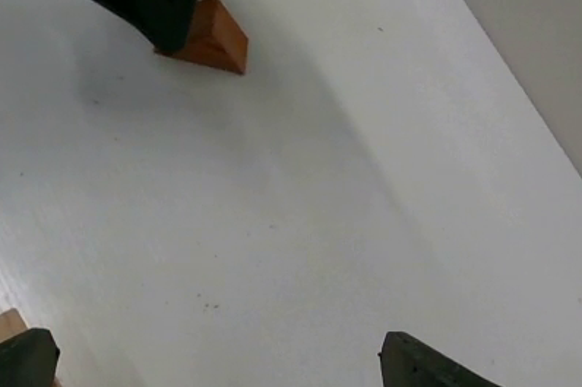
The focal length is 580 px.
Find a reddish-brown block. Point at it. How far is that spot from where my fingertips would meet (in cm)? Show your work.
Where the fingertips would meet: pixel (215, 344), depth ~ 14.9 cm
Reddish-brown block: pixel (217, 44), depth ~ 34.3 cm
Ahead = object depth - fingertip depth = 34.3 - 14.9 = 19.4 cm
Right of the fingertips ~ -0.7 cm
Down from the fingertips ~ -15.5 cm
Straight-line distance = sqrt(ahead**2 + right**2 + down**2) = sqrt(19.4**2 + (-0.7)**2 + (-15.5)**2) = 24.8 cm
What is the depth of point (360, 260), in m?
0.35
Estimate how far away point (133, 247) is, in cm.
31.4
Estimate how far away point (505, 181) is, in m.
0.40
